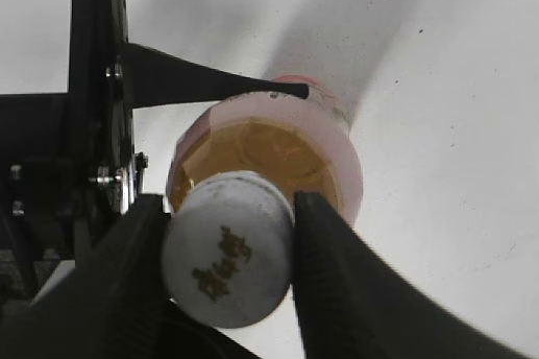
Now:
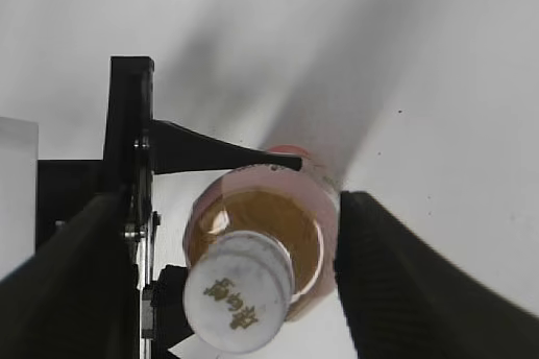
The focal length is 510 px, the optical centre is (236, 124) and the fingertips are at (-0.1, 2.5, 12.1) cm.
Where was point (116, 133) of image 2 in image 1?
[82, 60]
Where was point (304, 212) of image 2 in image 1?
[311, 148]
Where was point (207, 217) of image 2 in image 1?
[193, 157]
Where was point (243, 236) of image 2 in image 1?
[232, 182]
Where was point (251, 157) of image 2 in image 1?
[247, 85]
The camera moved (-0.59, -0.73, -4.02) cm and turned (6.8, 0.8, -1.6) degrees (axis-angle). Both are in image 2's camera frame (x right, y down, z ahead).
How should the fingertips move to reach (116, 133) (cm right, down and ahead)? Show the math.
Match in image 1: (82, 60)
Lens distortion: small
Corrected for the turn = (82, 60) rotated by (-6.8, -0.8, 1.6) degrees = (77, 116)
Disparity in x = 77 - 116 = -39 px
Pixels from centre = 77 - 236 = -159 px
Depth = (focal length * move right - pixels from centre * move ahead) / disparity = (510 * (-0.59) - (-159) * (-4.02)) / (-39) = (-300.9 - 639.18) / (-39) = -940.08 / (-39) = 24.1 cm
Right of the camera = (x - centre x) * depth / focal length = (116 - 236) * 24.1 / 510 = -5.7 cm
Down from the camera = (y - centre y) * depth / focal length = (133 - 124) * 24.1 / 510 = 0.4 cm
From the fingertips = (right, down, depth) - fingertips = (-5.7, 0.4, 24.1) - (-0.1, 2.5, 12.1) = (-5.6, -2.1, 12.0) cm
Is that point where the fingertips would close? no
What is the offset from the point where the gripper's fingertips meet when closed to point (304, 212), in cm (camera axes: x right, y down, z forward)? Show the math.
Match in image 1: (311, 148)
Lens distortion: small
Corrected for the turn = (311, 148) rotated by (-6.8, -0.8, 1.6) degrees = (303, 211)
Disparity in x = 303 - 304 = -1 px, too small to triangulate
Depth by eye ~ 19.8 cm
Right of the camera = (x - centre x) * depth / focal length = (304 - 236) * 19.8 / 510 = 2.6 cm
Down from the camera = (y - centre y) * depth / focal length = (212 - 124) * 19.8 / 510 = 3.4 cm
From the fingertips = (right, down, depth) - fingertips = (2.6, 3.4, 19.8) - (-0.1, 2.5, 12.1) = (2.7, 0.9, 7.7) cm
Is that point where the fingertips would close? no
